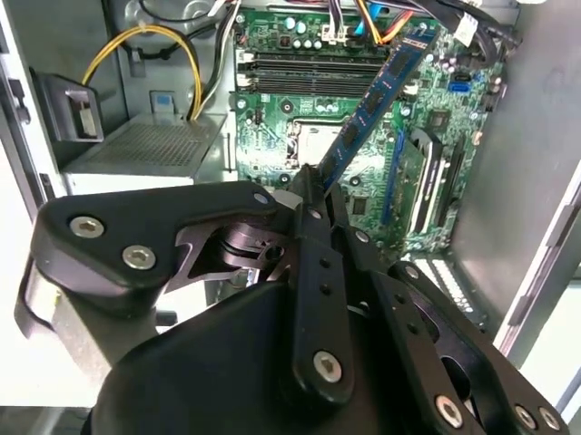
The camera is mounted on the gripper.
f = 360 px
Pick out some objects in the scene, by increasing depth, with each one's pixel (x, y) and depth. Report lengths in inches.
1. black cable bundle: [221, 32]; 11.9 in
2. green expansion card: [298, 82]; 12.8 in
3. black cable bundle: [164, 53]; 12.8 in

